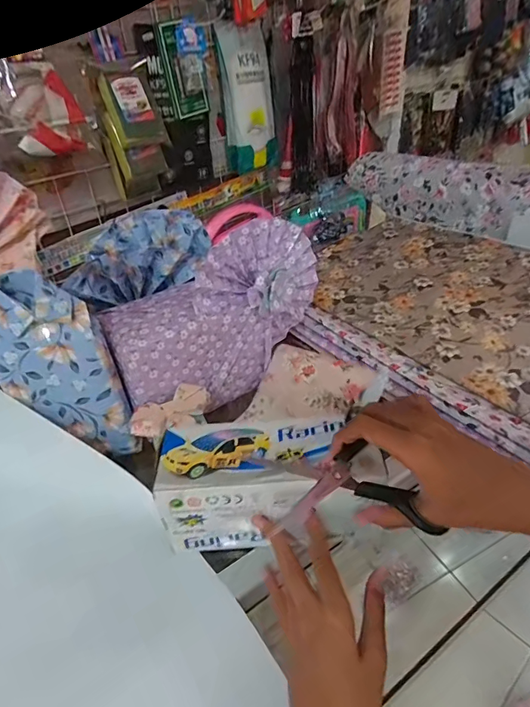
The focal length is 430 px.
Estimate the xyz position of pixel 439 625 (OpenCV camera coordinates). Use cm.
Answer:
(38.0, 59.2, 94.6)

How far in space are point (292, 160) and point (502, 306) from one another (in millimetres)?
566

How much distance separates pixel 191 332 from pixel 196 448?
135 millimetres

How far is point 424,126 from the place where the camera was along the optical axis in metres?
1.580

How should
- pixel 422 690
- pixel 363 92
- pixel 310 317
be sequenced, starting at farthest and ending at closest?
pixel 422 690, pixel 363 92, pixel 310 317

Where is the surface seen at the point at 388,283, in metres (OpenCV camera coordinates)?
(0.191, -0.108, 0.671)

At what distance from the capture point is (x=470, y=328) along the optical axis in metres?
0.563

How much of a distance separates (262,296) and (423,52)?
4.570ft

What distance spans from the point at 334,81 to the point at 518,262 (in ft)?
1.824

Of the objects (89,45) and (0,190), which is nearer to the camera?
(0,190)

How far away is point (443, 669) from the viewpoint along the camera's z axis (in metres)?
1.154

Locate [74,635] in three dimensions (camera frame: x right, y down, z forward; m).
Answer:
(-0.195, 0.289, 0.445)

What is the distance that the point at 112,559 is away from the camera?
1.633ft

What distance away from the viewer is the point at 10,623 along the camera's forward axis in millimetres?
421

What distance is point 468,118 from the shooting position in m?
1.630

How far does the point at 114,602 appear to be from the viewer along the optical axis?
0.479 m

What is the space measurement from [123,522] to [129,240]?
34.2cm

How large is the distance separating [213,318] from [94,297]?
0.484 ft

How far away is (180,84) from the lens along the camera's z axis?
0.735 metres

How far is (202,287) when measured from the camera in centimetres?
47.4

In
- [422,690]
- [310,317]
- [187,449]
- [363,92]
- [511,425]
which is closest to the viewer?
[187,449]

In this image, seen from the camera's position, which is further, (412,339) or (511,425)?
(412,339)

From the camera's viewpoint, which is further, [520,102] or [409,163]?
[520,102]
